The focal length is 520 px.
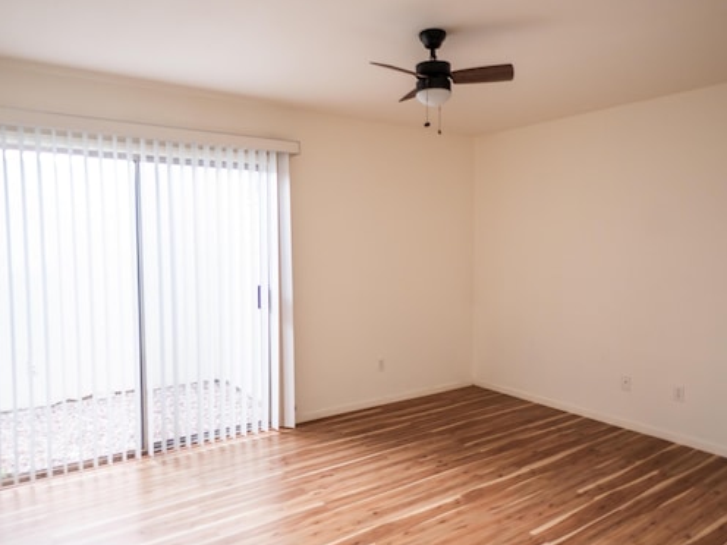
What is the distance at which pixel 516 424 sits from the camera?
4293mm

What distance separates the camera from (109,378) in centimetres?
361

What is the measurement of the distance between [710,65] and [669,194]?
998mm

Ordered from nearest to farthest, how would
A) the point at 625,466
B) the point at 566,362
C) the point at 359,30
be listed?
1. the point at 359,30
2. the point at 625,466
3. the point at 566,362

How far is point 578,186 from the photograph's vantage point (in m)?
4.43

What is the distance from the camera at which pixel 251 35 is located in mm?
2814

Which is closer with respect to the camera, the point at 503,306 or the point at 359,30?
the point at 359,30

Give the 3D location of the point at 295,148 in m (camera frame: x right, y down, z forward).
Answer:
(-0.54, -1.00, 4.24)

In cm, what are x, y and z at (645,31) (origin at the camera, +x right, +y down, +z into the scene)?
(147, -126, 262)

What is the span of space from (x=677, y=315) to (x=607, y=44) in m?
2.11

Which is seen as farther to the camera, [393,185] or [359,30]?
[393,185]

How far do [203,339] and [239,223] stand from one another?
0.92m

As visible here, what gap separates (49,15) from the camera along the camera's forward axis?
2605 millimetres

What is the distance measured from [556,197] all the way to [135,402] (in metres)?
3.81

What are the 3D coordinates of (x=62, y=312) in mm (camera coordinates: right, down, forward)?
(-1913, 257, 3468)

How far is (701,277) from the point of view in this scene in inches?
142

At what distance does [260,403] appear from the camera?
168 inches

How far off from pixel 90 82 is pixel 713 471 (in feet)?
15.8

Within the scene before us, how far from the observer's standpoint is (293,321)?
173 inches

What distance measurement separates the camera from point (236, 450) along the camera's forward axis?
12.8ft

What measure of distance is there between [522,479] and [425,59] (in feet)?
8.86

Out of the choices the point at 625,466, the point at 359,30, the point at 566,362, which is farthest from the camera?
the point at 566,362

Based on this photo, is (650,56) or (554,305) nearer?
(650,56)
